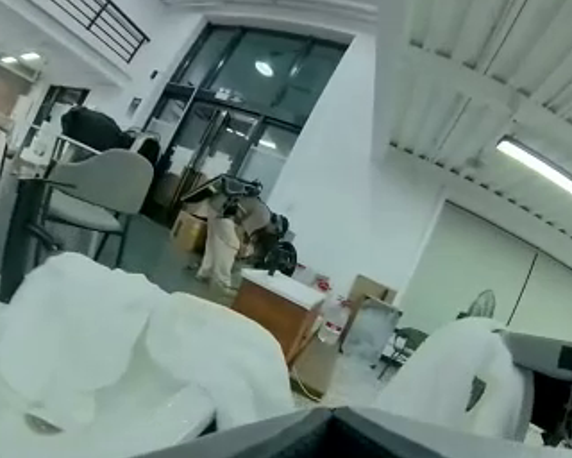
camera range to the sink towels seen at (93, 342) (m) ... 0.4
the spot at (319, 204) camera range (m) ... 4.1
the spot at (524, 194) camera range (m) ... 2.8
range offset the spot at (145, 104) behind the spot at (106, 355) (m) ... 5.1
range to the spot at (290, 195) (m) ... 4.2
lens-to-spot at (277, 303) distance (m) ... 1.4
